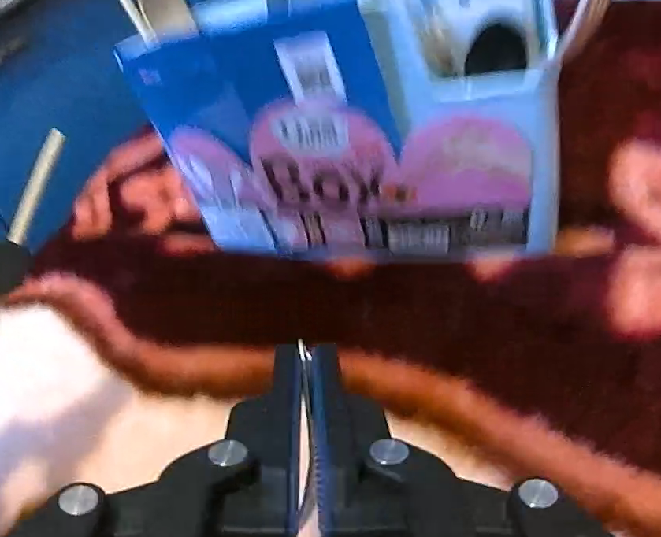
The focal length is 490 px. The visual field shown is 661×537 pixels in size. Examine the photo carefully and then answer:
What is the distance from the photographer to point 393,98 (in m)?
0.160

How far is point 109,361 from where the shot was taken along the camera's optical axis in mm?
225

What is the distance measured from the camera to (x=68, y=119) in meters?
0.557

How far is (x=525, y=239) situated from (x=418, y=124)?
71 mm

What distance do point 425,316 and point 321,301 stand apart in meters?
0.047

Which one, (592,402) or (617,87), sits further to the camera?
(617,87)

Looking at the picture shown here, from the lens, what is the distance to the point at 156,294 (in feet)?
0.810

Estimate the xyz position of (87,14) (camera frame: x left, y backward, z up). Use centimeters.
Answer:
(31.1, -50.2, 32.5)

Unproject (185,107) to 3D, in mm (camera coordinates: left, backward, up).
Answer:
(63, -194, 69)

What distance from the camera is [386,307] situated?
0.198m

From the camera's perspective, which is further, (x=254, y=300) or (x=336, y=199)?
(x=254, y=300)

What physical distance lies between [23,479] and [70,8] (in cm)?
55.9

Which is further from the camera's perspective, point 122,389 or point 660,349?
point 122,389

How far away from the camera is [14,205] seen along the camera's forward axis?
1.853ft

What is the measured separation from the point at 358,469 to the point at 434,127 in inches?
4.92

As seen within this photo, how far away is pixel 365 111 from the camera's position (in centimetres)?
16.6

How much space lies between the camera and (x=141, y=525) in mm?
65

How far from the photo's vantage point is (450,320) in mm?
184

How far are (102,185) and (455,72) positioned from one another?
0.312m

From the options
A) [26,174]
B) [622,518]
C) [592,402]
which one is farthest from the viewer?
[26,174]

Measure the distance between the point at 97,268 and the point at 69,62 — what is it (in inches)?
15.82

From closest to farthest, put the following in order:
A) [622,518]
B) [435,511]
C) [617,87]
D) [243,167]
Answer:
[435,511] < [622,518] < [243,167] < [617,87]

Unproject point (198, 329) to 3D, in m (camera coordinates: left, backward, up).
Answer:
(0.061, -0.221, -0.029)
